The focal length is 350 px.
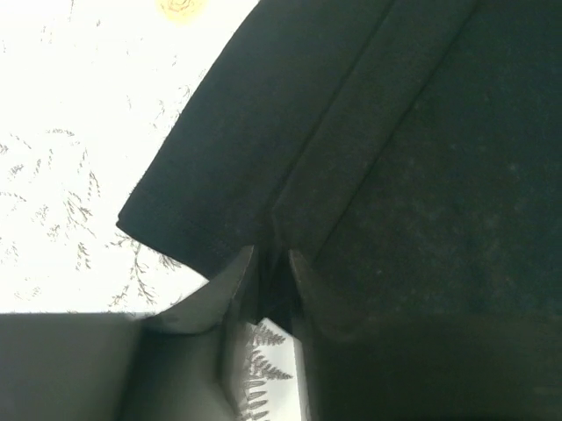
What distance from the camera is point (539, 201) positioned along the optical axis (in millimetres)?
150

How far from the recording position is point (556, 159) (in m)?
0.149

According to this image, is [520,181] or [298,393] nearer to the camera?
[298,393]

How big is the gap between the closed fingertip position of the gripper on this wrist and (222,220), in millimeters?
30

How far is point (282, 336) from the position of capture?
0.574ft

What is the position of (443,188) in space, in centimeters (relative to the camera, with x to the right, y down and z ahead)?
(7.6, -1.1, 15.3)

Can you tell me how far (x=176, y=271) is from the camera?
0.185 metres

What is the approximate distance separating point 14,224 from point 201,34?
157 millimetres

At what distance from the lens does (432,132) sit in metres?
0.154

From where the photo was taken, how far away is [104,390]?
0.029 m

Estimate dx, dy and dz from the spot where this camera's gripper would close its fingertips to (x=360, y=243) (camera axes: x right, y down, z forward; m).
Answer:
(0.041, -0.004, 0.007)

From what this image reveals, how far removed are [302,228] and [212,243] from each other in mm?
43

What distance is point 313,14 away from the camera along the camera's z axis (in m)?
0.161

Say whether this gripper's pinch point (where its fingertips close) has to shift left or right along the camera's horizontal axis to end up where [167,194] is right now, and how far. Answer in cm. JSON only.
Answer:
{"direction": "left", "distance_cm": 5.0}

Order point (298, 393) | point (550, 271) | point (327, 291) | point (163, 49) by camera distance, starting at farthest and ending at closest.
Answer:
point (163, 49) > point (550, 271) > point (327, 291) > point (298, 393)

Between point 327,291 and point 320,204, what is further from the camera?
point 320,204

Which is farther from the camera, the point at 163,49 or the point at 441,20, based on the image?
the point at 163,49

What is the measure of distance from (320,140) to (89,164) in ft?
0.436

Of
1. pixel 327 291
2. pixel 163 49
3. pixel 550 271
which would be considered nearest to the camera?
pixel 327 291

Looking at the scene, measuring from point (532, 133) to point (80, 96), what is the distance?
0.233 metres

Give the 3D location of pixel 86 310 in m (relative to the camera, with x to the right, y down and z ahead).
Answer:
(-0.107, 0.055, 0.195)

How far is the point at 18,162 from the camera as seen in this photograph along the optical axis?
20.4 cm

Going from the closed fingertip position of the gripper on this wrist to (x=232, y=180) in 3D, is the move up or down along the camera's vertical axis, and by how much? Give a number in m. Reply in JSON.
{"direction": "up", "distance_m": 0.034}

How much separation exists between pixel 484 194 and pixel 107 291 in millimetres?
199

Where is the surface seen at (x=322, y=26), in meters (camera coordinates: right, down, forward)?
(0.023, -0.088, 0.160)

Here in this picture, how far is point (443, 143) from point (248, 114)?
0.295ft

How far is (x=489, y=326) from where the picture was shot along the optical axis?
33mm
